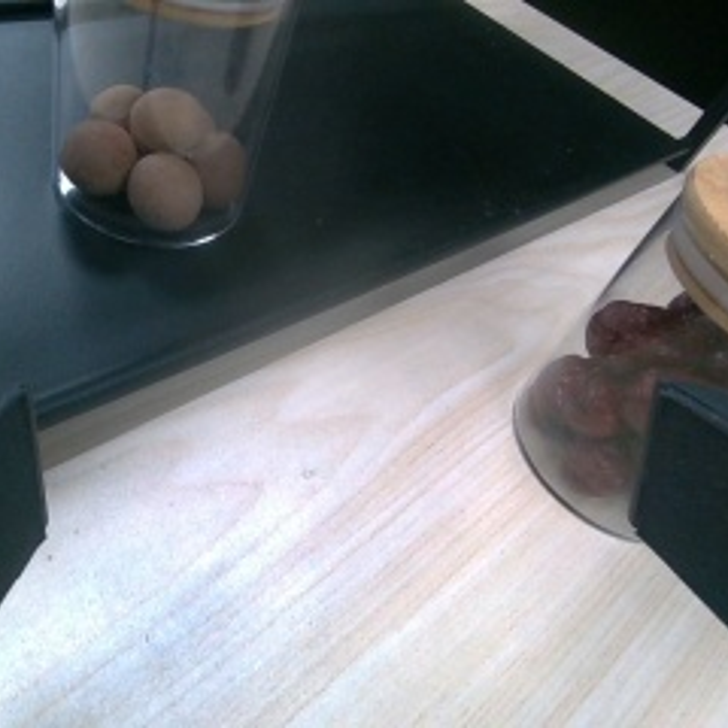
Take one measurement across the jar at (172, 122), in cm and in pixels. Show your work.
Real span ≈ 6.1 cm
Edge pixels: (56, 122), (265, 122)
Span in pixels = 265 − 56 = 209 px
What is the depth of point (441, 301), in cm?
24.2
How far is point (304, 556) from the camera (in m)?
0.165
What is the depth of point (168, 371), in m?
0.178
